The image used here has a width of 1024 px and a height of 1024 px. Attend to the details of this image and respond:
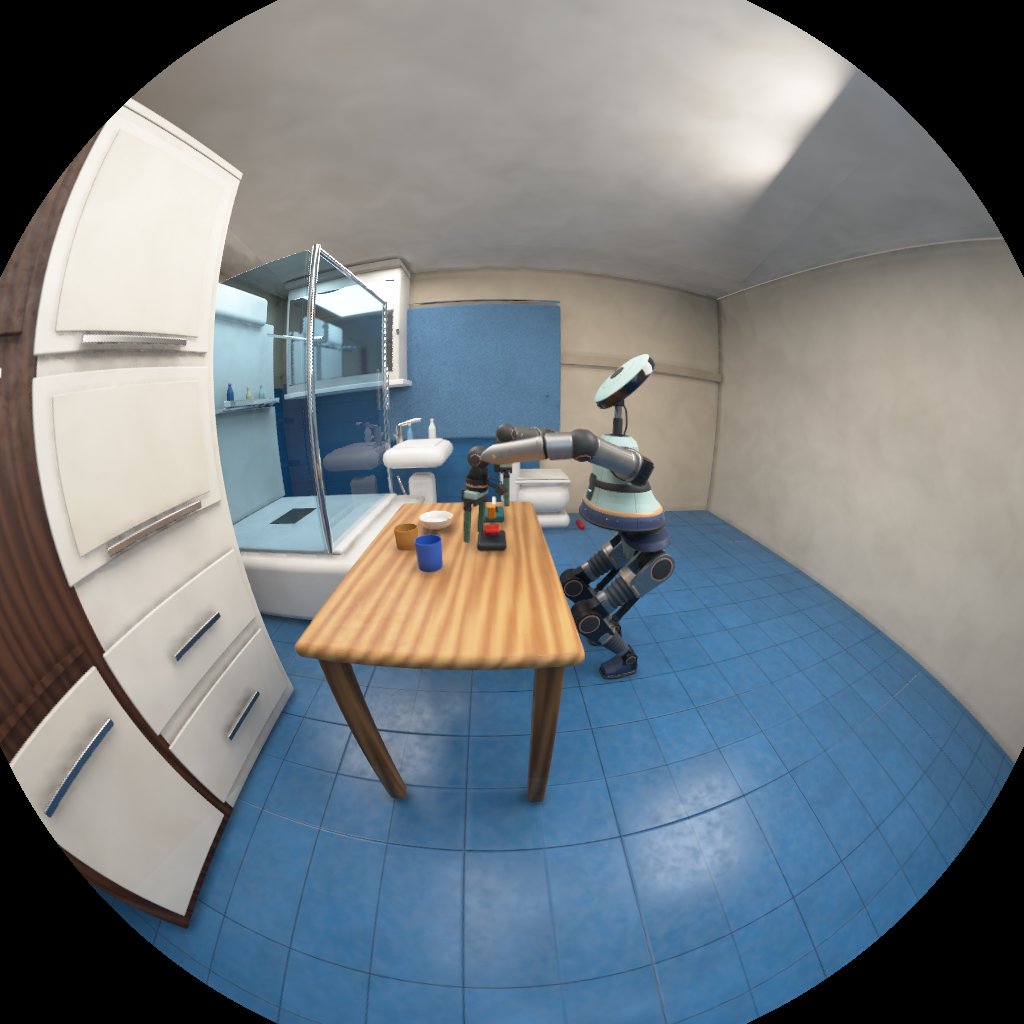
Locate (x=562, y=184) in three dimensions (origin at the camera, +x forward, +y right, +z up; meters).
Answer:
(1.390, 0.313, 2.032)

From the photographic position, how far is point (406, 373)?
308.3 centimetres

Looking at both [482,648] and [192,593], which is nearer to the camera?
[482,648]

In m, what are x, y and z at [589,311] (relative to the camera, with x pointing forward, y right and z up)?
(3.093, 0.819, 2.118)

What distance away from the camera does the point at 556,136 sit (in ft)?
3.047

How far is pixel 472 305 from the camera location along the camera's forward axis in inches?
114.96

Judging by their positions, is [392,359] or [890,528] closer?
[890,528]

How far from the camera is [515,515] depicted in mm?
1330

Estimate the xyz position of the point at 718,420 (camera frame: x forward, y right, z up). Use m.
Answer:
(3.495, 2.508, 1.111)

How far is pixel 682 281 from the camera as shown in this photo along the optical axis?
275.2cm

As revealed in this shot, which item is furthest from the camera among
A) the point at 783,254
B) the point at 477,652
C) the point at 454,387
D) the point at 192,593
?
the point at 454,387

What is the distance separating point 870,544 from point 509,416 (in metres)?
3.432

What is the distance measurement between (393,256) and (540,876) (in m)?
4.060

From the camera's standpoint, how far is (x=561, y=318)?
3.113 meters

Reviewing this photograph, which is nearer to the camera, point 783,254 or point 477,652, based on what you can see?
point 477,652

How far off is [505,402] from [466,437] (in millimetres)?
527

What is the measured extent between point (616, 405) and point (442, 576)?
0.880m

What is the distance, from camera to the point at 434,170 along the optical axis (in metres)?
1.208

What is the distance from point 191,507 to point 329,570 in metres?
1.005

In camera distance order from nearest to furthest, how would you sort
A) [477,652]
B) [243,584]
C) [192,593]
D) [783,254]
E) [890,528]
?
[477,652], [192,593], [243,584], [890,528], [783,254]

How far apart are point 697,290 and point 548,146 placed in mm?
2783

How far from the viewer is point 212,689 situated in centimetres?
71.8

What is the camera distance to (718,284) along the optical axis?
2.583 meters
